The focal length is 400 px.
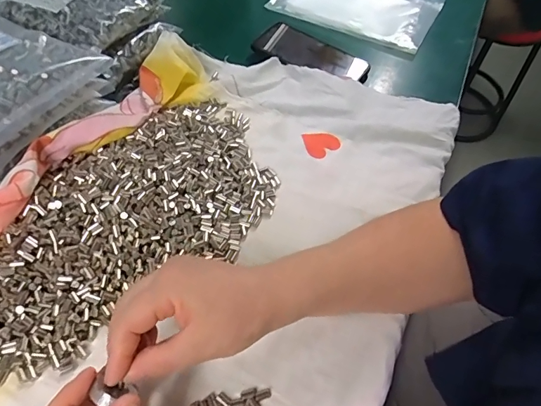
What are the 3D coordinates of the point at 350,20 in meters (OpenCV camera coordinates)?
(0.130, -0.299, 0.636)

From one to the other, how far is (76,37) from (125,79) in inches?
2.63

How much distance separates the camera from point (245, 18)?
0.87m

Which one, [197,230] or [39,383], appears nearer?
[39,383]

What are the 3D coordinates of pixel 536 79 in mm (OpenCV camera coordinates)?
(944, -439, 1390)

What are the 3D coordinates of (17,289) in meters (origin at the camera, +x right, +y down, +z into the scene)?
(-0.208, 0.070, 0.333)

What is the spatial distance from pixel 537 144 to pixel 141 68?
168.6 cm

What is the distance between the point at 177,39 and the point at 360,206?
0.31 metres

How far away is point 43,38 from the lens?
40.5 cm

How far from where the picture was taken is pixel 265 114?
0.50m

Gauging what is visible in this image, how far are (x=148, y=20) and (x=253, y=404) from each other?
0.46 metres

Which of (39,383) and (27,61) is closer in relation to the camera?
(39,383)

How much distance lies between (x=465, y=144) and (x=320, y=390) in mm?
1493

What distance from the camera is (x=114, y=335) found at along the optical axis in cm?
24.6

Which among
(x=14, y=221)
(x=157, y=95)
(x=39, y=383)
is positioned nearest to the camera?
(x=39, y=383)

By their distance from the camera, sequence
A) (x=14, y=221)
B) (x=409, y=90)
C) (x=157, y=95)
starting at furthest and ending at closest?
(x=409, y=90)
(x=157, y=95)
(x=14, y=221)

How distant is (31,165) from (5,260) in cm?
8.8

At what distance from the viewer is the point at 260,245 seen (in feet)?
1.27

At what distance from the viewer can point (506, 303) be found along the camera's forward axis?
294mm

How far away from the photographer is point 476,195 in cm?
31.3

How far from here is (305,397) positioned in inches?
12.31

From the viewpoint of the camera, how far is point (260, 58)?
1.795 feet
